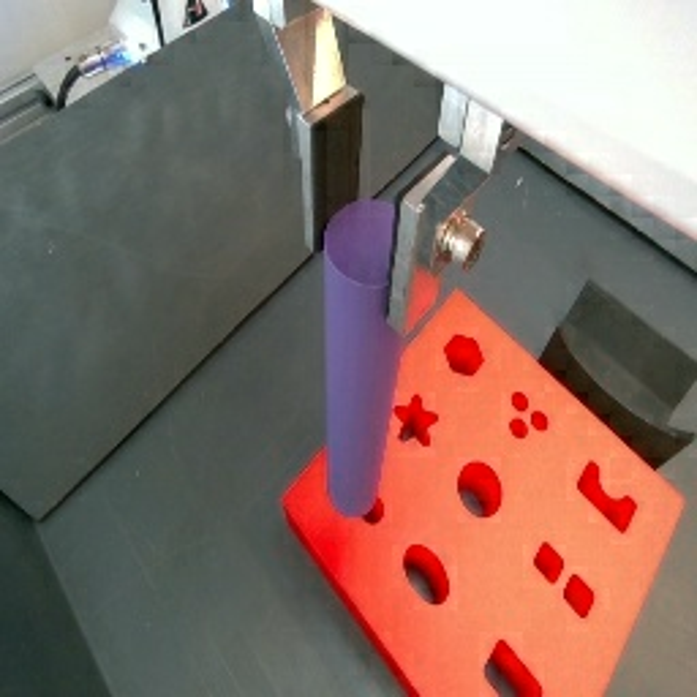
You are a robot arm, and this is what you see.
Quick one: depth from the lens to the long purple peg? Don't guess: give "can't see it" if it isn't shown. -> 17.5 cm
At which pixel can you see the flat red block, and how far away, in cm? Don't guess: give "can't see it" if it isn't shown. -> 518,559, 31.6 cm
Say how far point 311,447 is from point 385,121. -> 32.5 cm
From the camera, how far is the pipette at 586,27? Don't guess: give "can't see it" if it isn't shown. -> can't see it
